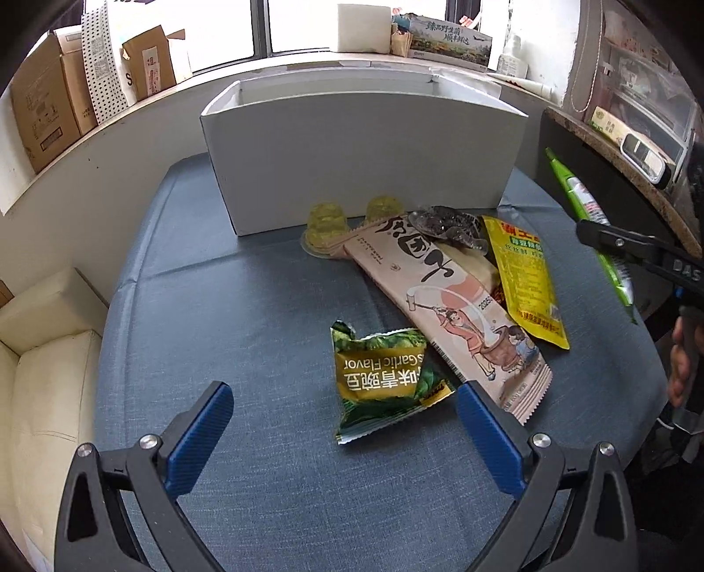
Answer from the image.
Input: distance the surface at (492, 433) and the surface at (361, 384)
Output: 7.0 centimetres
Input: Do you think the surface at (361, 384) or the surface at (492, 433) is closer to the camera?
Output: the surface at (492, 433)
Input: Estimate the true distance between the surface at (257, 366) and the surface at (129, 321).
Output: 13.5 centimetres
